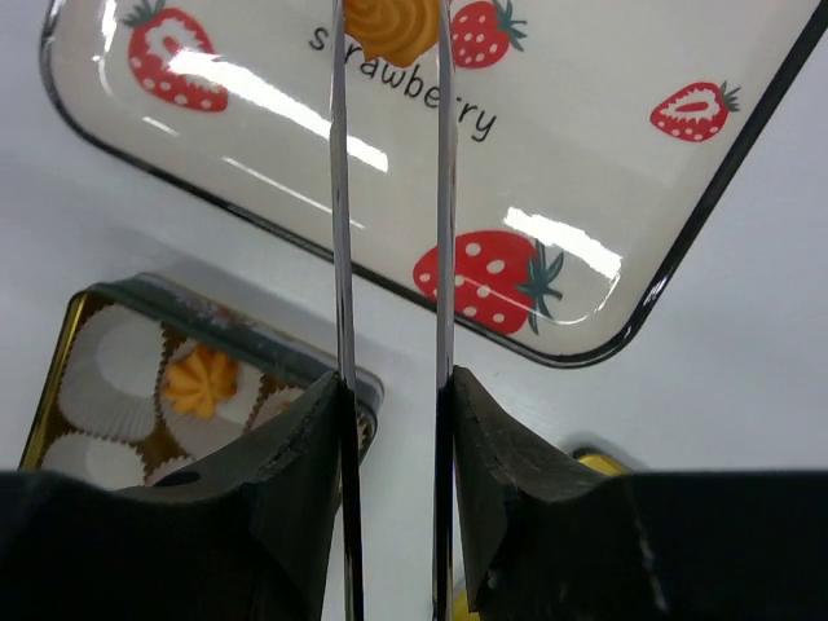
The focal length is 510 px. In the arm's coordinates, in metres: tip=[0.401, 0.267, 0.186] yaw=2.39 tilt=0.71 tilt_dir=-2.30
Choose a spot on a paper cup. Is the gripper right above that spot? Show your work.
Paper cup: at (108, 465)
Where the gripper would land: (412, 306)
Offset right in the image ≈ -0.186 m
Offset up in the image ≈ -0.095 m
Image right, in the arm's axes = (cos(yaw), sin(yaw)) = (cos(2.39), sin(2.39)) = (-0.731, 0.683)
Image up, in the arm's axes = (-sin(yaw), cos(yaw)) = (-0.683, -0.731)
Move = offset right × image right + offset up × image up = -0.186 × (-0.731, 0.683) + (-0.095) × (-0.683, -0.731) = (0.201, -0.058) m
Target = tip + move = (0.401, 0.267) + (0.201, -0.058) = (0.602, 0.209) m
Distance to move = √(0.201² + (-0.058)²) = 0.209 m
Lined up (within 0.02 m)? 0.209 ≥ 0.02, so no
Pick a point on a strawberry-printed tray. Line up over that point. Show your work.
Strawberry-printed tray: at (611, 117)
Where the gripper would land: (412, 306)
Offset right in the image ≈ 0.108 m
Offset up in the image ≈ 0.101 m
Image right, in the arm's axes = (cos(yaw), sin(yaw)) = (cos(2.39), sin(2.39)) = (-0.731, 0.683)
Image up, in the arm's axes = (-sin(yaw), cos(yaw)) = (-0.683, -0.731)
Move = offset right × image right + offset up × image up = 0.108 × (-0.731, 0.683) + 0.101 × (-0.683, -0.731) = (-0.148, 0.000) m
Target = tip + move = (0.401, 0.267) + (-0.148, 0.000) = (0.253, 0.267) m
Distance to move = √((-0.148)² + 0.000²) = 0.148 m
Lined up already (within 0.02 m)? 0.148 ≥ 0.02, so no
